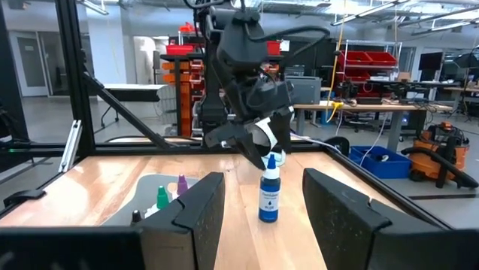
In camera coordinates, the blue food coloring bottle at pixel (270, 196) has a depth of 0.39m.
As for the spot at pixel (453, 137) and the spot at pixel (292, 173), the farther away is the spot at pixel (453, 137).
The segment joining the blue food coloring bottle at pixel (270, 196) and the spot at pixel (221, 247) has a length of 0.11m.
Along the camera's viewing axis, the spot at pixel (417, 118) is 3.29m out.
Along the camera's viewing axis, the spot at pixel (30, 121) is 3.54m out.
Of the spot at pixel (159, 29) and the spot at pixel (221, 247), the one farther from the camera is the spot at pixel (159, 29).
